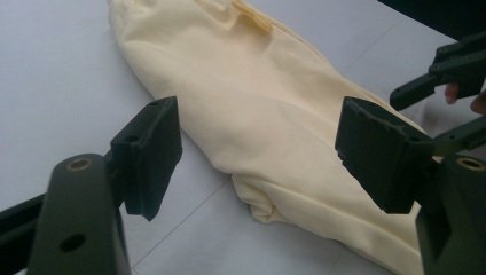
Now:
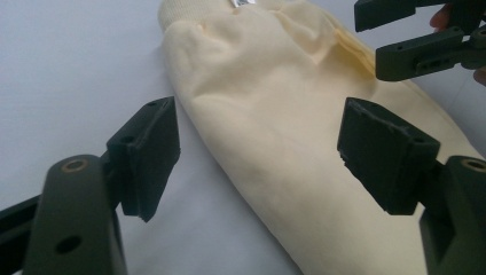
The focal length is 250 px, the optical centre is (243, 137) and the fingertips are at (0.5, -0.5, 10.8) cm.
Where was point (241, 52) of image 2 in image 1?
[156, 12]
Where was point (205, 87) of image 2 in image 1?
[133, 35]
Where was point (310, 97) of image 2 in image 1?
[218, 49]
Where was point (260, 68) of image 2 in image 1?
[175, 25]
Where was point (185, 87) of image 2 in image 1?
[120, 37]
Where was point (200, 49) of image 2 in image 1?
[128, 12]
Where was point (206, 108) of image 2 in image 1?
[135, 49]
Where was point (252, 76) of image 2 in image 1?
[169, 30]
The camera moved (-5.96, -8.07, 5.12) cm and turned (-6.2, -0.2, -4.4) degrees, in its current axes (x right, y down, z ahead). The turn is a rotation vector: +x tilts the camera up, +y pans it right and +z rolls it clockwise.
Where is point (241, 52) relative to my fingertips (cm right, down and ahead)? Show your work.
In image 1: (156, 12)
Lens distortion: small
With the camera's turn undone = (156, 12) rotated by (6.2, 0.2, 4.4) degrees = (163, -31)
Parallax in y = -31 − 52 = -83 px
Pixels from centre = -31 − 137 = -168 px
Depth = (focal length × move down − pixels from centre × move ahead) ÷ parallax = (250 × (-8.07) − (-168) × 5.12) ÷ (-83) = (-2017.5 − (-860.16)) ÷ (-83) = -1157.34 ÷ (-83) = 13.9 cm
Right of the camera = (x − centre x) × depth ÷ focal length = (241 − 243) × 13.9 ÷ 250 = -0.1 cm
Down from the camera = (y − centre y) × depth ÷ focal length = (52 − 137) × 13.9 ÷ 250 = -4.7 cm
From the fingertips = (right, down, depth) − fingertips = (-0.1, -4.7, 13.9) − (0.5, -0.5, 10.8) = (-0.6, -4.2, 3.1) cm
Between the fingers? no
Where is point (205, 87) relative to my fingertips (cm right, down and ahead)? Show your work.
In image 1: (133, 35)
Lens distortion: small
With the camera's turn undone = (133, 35) rotated by (6.2, 0.2, 4.4) degrees = (138, -7)
Parallax in y = -7 − 87 = -94 px
Pixels from centre = -7 − 137 = -144 px
Depth = (focal length × move down − pixels from centre × move ahead) ÷ parallax = (250 × (-8.07) − (-144) × 5.12) ÷ (-94) = (-2017.5 − (-737.28)) ÷ (-94) = -1280.22 ÷ (-94) = 13.6 cm
Right of the camera = (x − centre x) × depth ÷ focal length = (205 − 243) × 13.6 ÷ 250 = -2.1 cm
Down from the camera = (y − centre y) × depth ÷ focal length = (87 − 137) × 13.6 ÷ 250 = -2.7 cm
From the fingertips = (right, down, depth) − fingertips = (-2.1, -2.7, 13.6) − (0.5, -0.5, 10.8) = (-2.6, -2.2, 2.8) cm
Between the fingers? no
